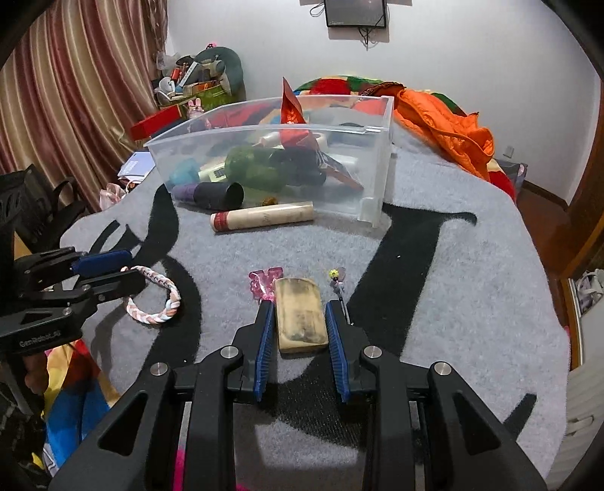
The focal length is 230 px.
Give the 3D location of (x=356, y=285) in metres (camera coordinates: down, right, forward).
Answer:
(0.021, 0.035, 0.137)

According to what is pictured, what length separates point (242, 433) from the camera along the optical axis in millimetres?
81

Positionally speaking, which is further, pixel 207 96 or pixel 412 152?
pixel 207 96

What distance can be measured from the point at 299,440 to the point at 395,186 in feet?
0.703

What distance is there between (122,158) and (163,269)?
6.282 ft

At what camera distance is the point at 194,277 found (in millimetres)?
153

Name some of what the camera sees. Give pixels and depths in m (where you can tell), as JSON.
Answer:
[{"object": "bracelet", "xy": [166, 298]}, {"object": "wooden tube", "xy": [264, 219], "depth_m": 0.179}, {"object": "bead pin", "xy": [338, 280], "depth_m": 0.141}, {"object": "pink charm", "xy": [264, 281], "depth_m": 0.144}, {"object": "tan block", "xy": [300, 315], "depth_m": 0.112}]

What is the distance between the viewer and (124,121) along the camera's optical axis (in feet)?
4.090

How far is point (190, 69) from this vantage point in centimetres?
131.9

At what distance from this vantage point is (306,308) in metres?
0.116

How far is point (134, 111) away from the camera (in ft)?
4.204

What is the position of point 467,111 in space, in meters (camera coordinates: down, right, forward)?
(-0.993, 1.220, 1.106)

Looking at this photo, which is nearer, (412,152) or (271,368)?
(271,368)

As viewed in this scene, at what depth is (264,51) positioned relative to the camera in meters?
1.307

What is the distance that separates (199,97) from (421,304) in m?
1.854

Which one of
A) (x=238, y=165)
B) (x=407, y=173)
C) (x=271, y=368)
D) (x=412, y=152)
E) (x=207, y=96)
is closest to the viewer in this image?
(x=271, y=368)

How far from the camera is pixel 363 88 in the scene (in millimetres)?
697

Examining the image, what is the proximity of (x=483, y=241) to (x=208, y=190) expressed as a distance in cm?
23.5
